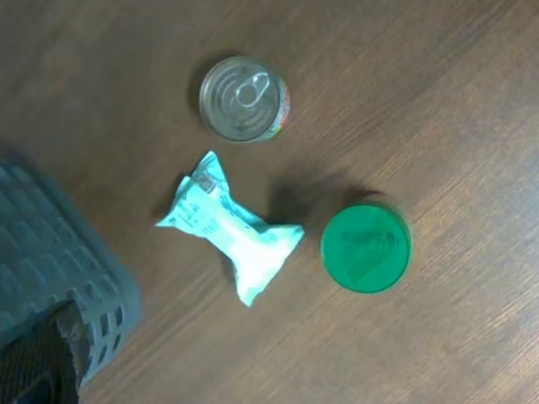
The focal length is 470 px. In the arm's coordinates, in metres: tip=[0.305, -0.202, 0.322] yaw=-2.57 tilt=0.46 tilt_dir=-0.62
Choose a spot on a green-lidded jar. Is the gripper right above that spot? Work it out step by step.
Green-lidded jar: at (366, 235)
Where the gripper would land: (398, 190)
Error right in the picture ≈ -0.020 m
Error up in the picture ≈ -0.027 m
Picture right, in the arm's axes = (cos(yaw), sin(yaw)) = (cos(-2.57), sin(-2.57)) = (-0.841, -0.541)
Picture up, in the arm's axes = (-sin(yaw), cos(yaw)) = (0.541, -0.841)
Move = error right × picture right + error up × picture up = -0.020 × (-0.841, -0.541) + (-0.027) × (0.541, -0.841) = (0.002, 0.034) m
New position = tip + move = (0.305, -0.202) + (0.002, 0.034) = (0.307, -0.168) m
Distance to move = √(0.002² + 0.034²) = 0.034 m
Lined up (within 0.02 m)? 0.034 ≥ 0.02, so no
